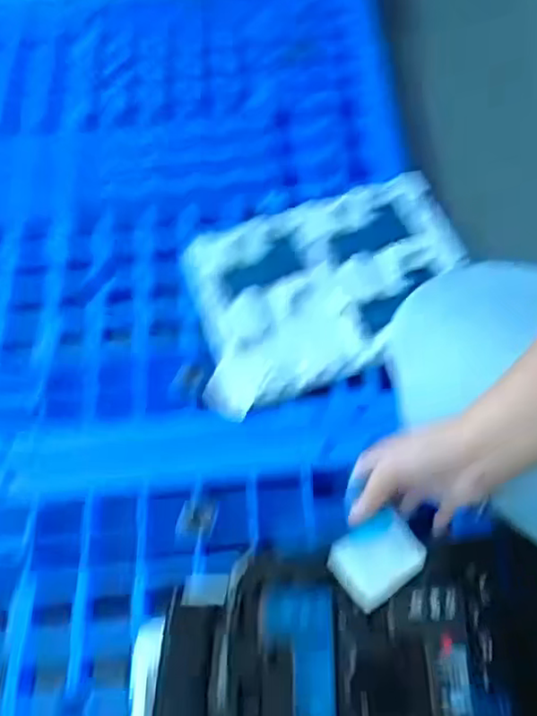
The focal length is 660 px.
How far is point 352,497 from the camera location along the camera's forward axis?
20.58 inches

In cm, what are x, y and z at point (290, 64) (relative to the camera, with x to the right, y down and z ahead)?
(3.2, -40.5, 91.0)

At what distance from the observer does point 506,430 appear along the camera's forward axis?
17.24 inches

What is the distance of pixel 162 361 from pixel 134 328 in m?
0.054

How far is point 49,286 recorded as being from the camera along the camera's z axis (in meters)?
0.757

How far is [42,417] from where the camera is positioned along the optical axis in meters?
0.684

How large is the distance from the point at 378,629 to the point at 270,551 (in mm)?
125

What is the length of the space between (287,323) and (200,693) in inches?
13.90

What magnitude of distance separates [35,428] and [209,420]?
0.178 metres

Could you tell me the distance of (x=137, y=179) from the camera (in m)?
0.823

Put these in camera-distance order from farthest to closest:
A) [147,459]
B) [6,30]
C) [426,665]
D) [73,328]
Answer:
[6,30] → [73,328] → [147,459] → [426,665]

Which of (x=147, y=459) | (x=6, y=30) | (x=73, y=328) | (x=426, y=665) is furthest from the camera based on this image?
(x=6, y=30)

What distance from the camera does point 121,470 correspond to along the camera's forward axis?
2.132 feet

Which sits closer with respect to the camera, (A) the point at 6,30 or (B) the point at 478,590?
(B) the point at 478,590

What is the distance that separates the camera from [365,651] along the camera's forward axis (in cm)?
49.6

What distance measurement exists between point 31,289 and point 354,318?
364 millimetres

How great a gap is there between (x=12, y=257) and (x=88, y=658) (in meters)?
0.459

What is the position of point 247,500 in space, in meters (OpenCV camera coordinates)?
(-0.018, 0.132, 0.613)

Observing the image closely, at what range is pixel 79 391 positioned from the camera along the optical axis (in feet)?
2.282

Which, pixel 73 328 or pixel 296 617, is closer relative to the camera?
pixel 296 617

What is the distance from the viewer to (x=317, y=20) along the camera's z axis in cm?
93.1

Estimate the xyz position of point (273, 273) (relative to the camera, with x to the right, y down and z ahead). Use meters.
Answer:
(0.007, -0.093, 0.730)

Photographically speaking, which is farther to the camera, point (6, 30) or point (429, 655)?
point (6, 30)
